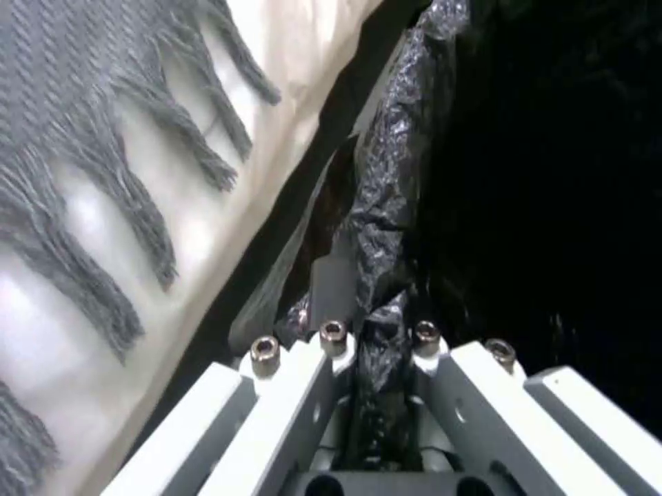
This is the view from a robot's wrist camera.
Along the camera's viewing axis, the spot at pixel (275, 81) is 12 in out.
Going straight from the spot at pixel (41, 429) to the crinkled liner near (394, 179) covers 7 in.
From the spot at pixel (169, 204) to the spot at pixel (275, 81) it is 6 in.
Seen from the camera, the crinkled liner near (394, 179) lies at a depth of 5 in.
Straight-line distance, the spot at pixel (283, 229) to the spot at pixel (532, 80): 12 in.
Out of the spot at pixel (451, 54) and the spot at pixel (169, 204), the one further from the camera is the spot at pixel (169, 204).
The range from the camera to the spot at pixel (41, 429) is 6 in.
